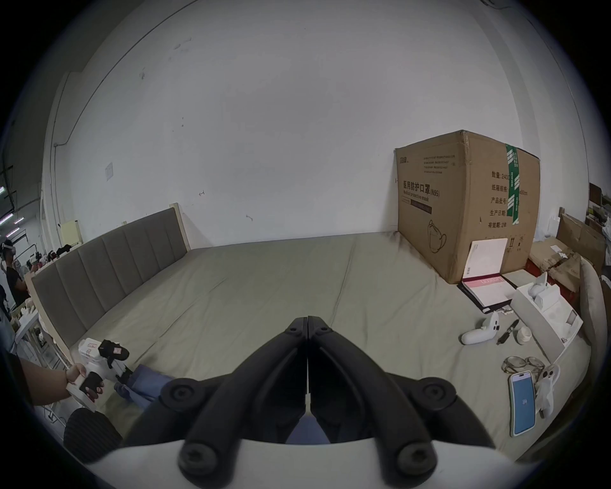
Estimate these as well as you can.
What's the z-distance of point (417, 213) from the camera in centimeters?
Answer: Approximately 73.4 centimetres.
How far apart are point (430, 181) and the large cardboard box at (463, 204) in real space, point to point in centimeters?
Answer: Approximately 22.5 centimetres.
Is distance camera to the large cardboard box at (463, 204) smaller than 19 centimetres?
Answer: No.
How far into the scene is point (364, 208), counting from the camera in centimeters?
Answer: Approximately 102.9 centimetres.
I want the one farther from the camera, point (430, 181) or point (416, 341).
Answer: Point (430, 181).
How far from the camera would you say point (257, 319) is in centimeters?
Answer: Approximately 48.0 centimetres.
